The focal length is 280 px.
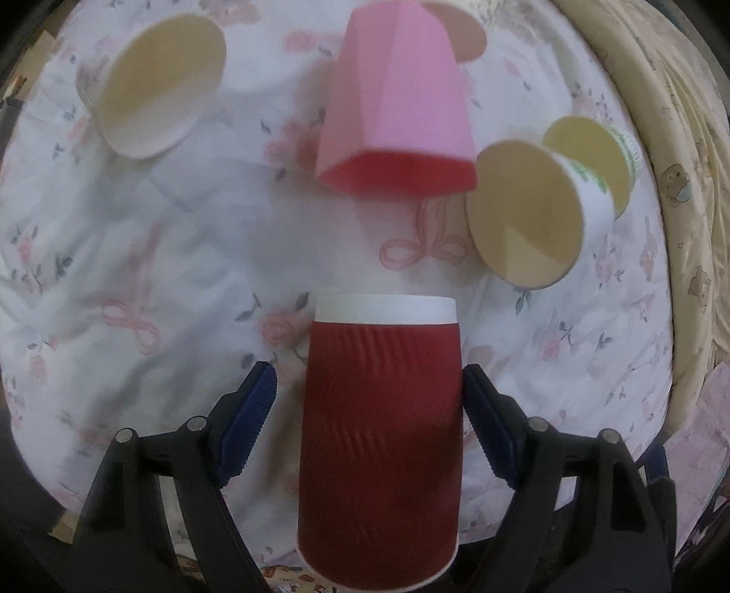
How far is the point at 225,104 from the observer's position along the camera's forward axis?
10.9 cm

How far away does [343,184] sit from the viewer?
11.1 centimetres

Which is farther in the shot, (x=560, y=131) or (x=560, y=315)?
(x=560, y=315)

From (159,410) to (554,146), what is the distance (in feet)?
0.944

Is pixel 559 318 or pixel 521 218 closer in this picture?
pixel 521 218

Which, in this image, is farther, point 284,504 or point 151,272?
point 284,504

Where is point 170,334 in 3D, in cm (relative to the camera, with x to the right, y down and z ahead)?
(-9.9, 2.1, 11.6)

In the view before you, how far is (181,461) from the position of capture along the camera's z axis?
0.173 feet

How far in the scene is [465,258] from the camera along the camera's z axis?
0.483ft

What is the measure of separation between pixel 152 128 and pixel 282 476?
0.203 meters

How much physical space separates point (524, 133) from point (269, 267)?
0.188m

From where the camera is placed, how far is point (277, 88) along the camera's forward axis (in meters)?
0.114

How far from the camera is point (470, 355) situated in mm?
152

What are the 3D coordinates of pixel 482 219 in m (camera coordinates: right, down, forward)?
(0.061, -0.039, 0.136)

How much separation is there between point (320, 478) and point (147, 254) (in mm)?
131

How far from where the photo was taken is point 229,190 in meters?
0.118

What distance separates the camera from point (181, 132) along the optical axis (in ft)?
0.341

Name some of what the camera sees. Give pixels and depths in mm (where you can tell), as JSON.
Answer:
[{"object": "red cup", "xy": [381, 438], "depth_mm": 87}, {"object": "floral bedsheet", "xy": [160, 256], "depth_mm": 112}, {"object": "small cream cup", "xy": [155, 87]}, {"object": "pink faceted cup", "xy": [397, 105], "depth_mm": 76}]
